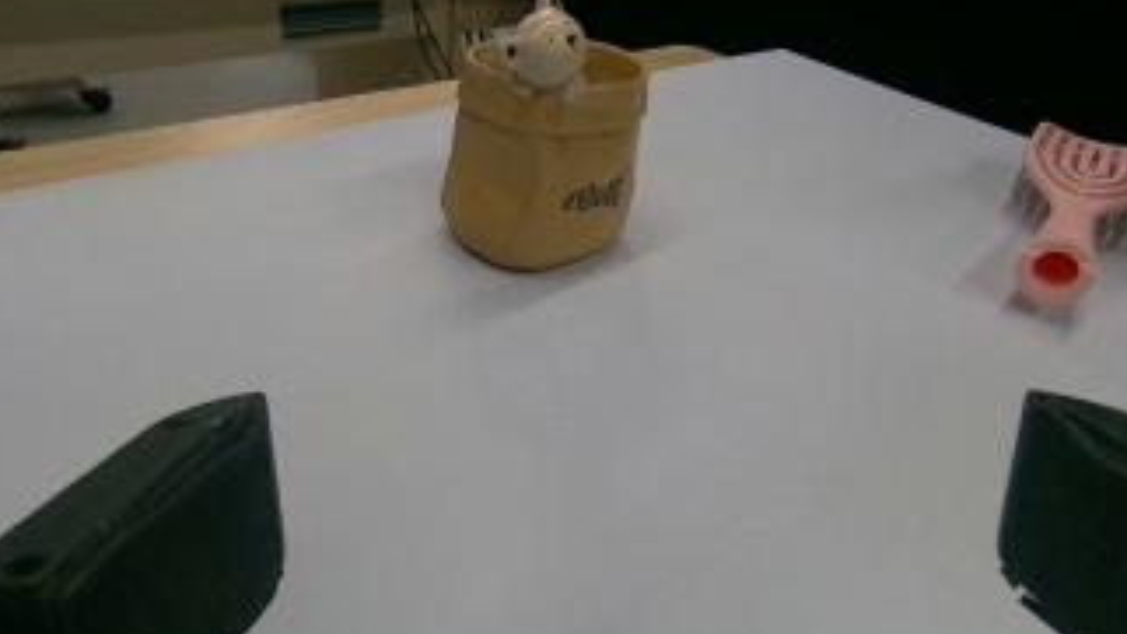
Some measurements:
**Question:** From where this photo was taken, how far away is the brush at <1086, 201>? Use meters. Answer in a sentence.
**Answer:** The estimated depth of the brush at <1086, 201> from the camera is 0.383 m.

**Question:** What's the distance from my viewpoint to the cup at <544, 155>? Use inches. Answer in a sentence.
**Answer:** The cup at <544, 155> has a depth from the camera of 11.5 in.

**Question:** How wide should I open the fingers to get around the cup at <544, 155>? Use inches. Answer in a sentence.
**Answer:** The cup at <544, 155> measures 2.9 in across.

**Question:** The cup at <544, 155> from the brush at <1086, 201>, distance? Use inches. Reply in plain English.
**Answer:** Straight-line distance, the cup at <544, 155> to the brush at <1086, 201>: 11.4 in.

